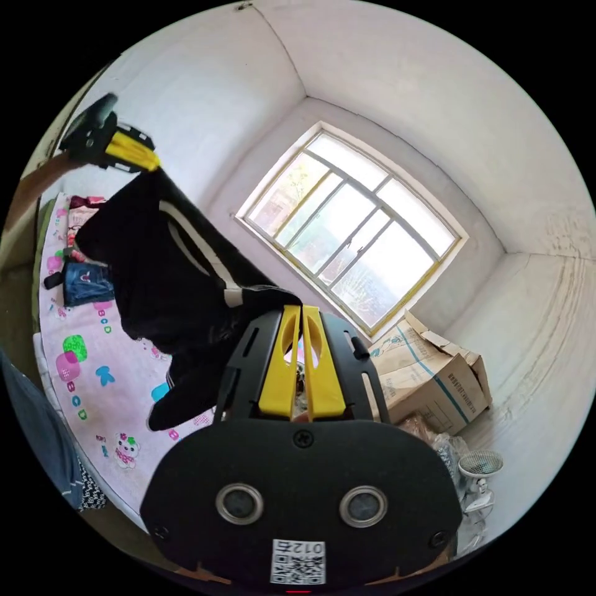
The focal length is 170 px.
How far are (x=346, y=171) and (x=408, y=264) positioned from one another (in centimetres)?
170.7

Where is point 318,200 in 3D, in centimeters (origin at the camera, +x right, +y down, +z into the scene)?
(28.0, -162.1, 243.8)

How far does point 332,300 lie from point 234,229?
2.031 meters

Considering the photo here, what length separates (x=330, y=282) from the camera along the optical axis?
269.6cm

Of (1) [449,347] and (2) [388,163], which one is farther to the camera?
(2) [388,163]

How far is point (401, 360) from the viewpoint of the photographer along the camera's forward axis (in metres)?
1.440

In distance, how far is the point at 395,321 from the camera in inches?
87.49

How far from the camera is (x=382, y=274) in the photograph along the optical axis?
2.402 m

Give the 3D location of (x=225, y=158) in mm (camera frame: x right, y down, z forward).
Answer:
(-1192, -2312, 2031)

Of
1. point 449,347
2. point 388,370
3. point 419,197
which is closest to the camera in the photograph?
point 449,347

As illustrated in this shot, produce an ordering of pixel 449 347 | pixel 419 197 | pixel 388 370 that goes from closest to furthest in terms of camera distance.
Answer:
pixel 449 347, pixel 388 370, pixel 419 197

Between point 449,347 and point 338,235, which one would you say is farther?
point 338,235

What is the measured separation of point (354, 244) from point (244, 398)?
8.821 ft

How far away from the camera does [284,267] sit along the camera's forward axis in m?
2.591

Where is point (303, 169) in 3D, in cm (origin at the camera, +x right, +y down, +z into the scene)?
(6.0, -220.8, 235.9)

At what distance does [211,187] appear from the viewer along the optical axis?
2.379 m

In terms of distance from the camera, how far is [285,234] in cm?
275.4

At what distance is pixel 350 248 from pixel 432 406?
2.228 metres

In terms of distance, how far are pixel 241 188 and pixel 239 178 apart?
0.210 meters

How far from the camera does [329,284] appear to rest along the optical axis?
270.1cm

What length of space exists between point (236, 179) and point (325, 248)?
78.47 inches

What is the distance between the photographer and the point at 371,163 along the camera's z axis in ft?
6.642

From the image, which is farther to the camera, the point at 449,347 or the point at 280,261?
the point at 280,261
